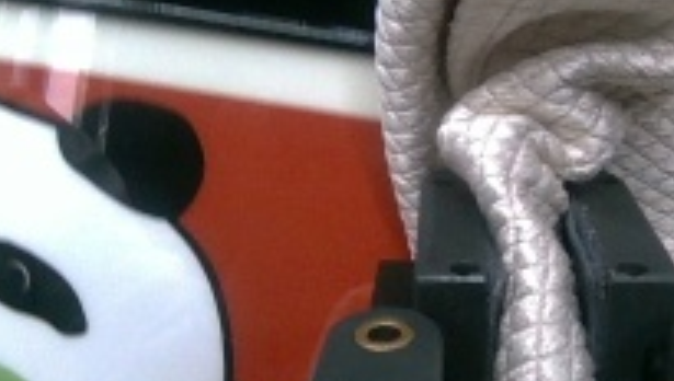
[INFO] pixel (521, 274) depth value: 8.9 cm
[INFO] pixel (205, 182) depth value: 13.0 cm
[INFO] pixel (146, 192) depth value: 14.4 cm
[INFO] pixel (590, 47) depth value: 9.8 cm
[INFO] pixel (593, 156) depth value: 10.8 cm
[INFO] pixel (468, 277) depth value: 8.1 cm
